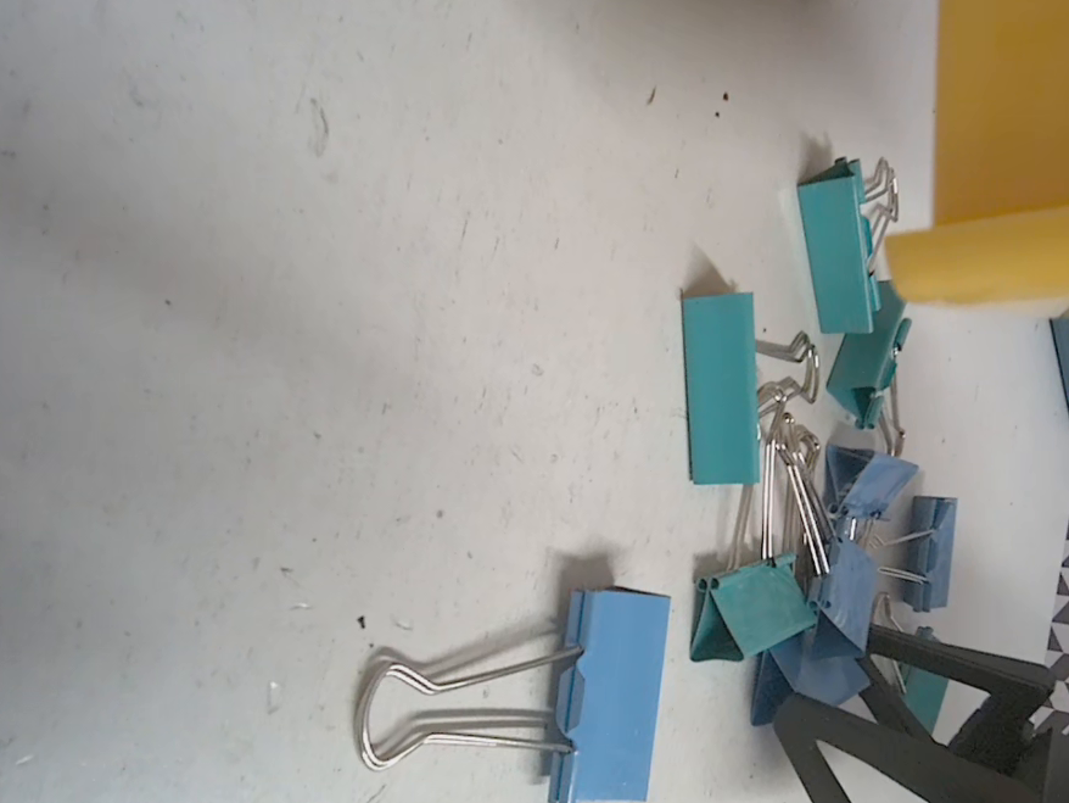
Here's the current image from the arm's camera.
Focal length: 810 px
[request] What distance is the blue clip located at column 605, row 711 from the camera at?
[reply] approximately 20.9 centimetres
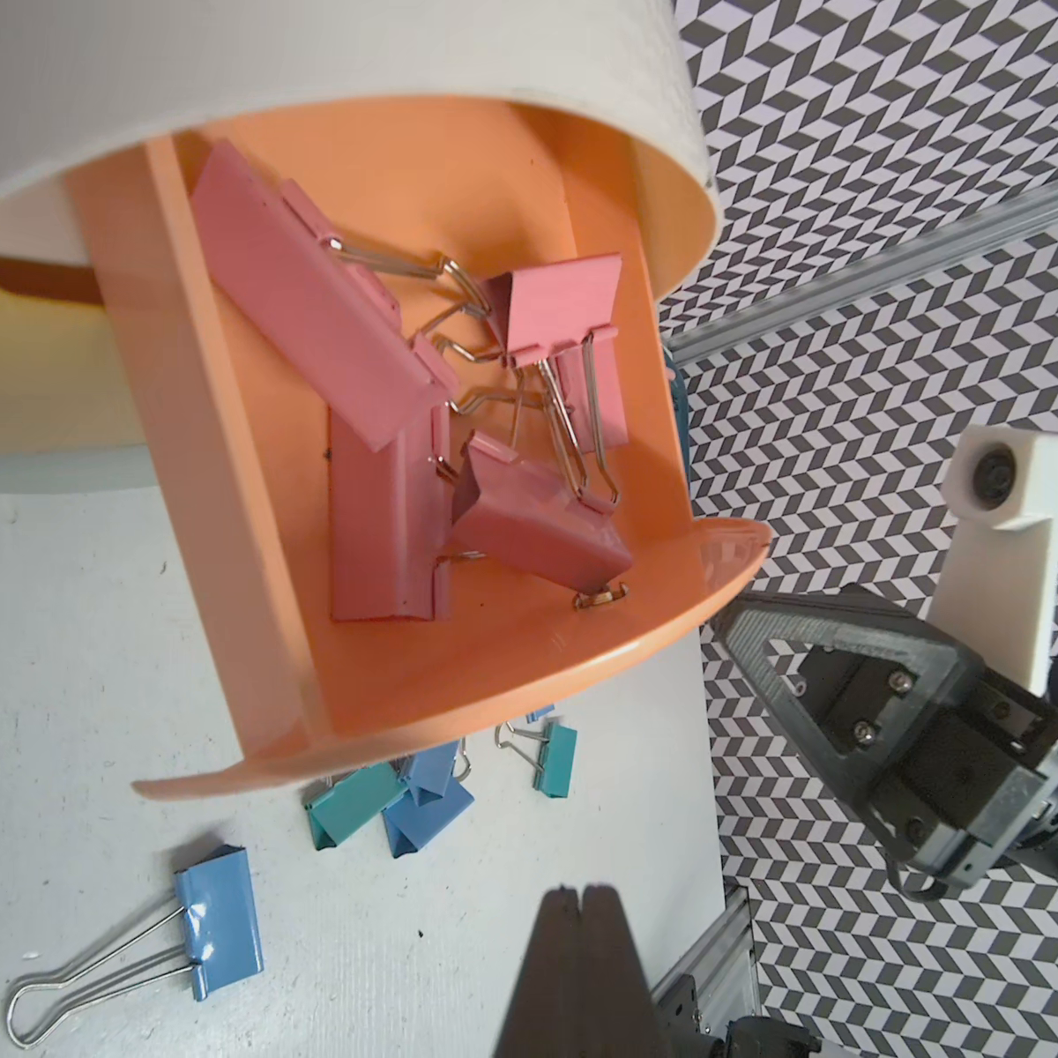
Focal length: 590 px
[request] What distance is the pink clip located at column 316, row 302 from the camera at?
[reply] approximately 11.4 centimetres
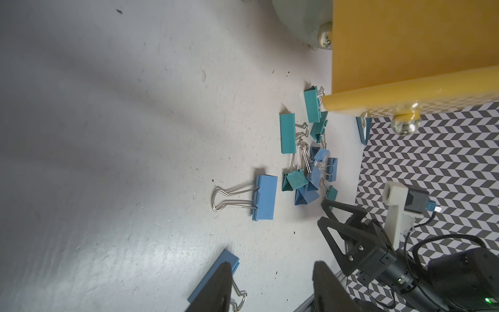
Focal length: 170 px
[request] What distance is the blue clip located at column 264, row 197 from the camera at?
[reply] approximately 21.1 centimetres
